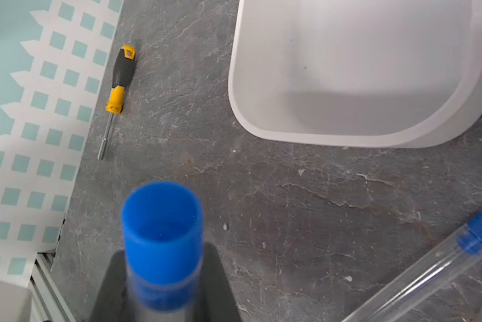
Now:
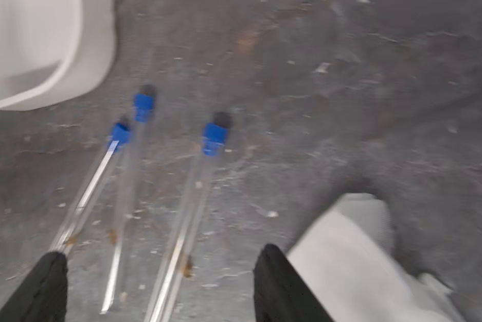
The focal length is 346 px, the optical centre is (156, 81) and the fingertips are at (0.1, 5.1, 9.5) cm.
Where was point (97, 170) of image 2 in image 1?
[431, 267]
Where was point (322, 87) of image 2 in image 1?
out of view
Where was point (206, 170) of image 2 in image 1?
out of view
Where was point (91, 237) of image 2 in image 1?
out of view
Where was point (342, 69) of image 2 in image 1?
out of view
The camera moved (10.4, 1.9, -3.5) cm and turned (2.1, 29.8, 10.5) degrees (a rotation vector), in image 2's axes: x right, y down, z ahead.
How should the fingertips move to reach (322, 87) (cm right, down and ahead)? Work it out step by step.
Same point in image 1: out of view, so can't triangulate
Depth ≈ 22.7 cm
Right of the camera = (x − centre x) × depth / focal length = (322 − 156) × 22.7 / 346 = 10.9 cm
Down from the camera = (y − centre y) × depth / focal length = (87 − 81) × 22.7 / 346 = 0.4 cm
Offset = (right, down, depth) − fingertips = (10.9, 0.4, 22.7) − (0.1, 5.1, 9.5) = (10.8, -4.7, 13.2) cm
If I closed now, would that point be between the fingertips? no
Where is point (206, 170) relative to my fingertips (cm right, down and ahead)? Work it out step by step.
Same point in image 1: out of view, so can't triangulate
Depth ≈ 25.3 cm
Right of the camera ≈ 3.7 cm
Down from the camera ≈ 6.1 cm
Offset = (right, down, depth) − fingertips = (3.7, 6.1, 25.3) − (0.1, 5.1, 9.5) = (3.6, 1.0, 15.8) cm
If I closed now, would that point be between the fingertips? no
